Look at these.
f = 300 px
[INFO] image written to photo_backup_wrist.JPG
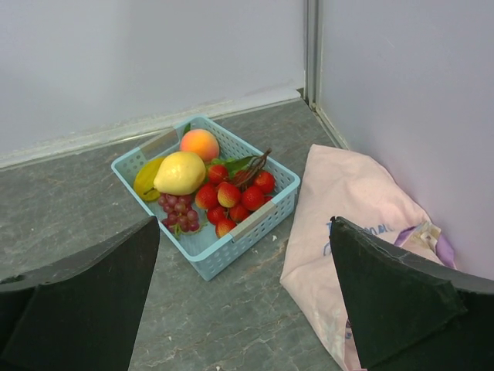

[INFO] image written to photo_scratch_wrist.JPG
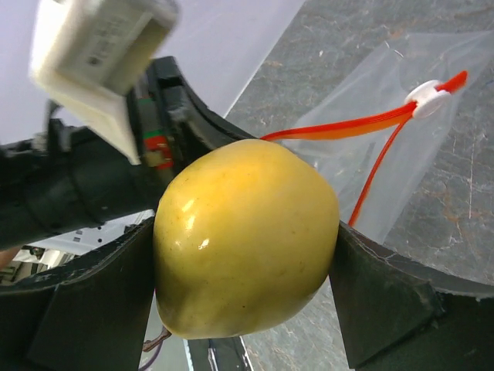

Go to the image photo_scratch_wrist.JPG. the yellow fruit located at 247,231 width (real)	7.3 centimetres
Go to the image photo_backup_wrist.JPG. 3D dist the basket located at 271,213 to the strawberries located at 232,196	6.6 centimetres
